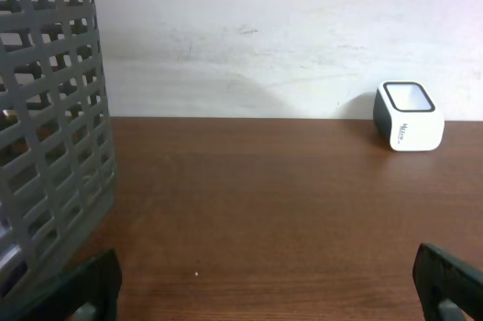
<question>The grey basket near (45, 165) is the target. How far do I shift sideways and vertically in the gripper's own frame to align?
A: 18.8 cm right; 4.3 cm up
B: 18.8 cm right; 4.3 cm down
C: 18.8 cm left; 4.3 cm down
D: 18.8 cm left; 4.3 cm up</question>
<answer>C</answer>
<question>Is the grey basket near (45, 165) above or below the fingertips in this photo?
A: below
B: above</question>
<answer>B</answer>
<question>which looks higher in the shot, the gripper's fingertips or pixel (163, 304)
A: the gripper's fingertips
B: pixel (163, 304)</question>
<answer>A</answer>
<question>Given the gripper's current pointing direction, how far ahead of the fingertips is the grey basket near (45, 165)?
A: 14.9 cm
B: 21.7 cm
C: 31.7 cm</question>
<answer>A</answer>
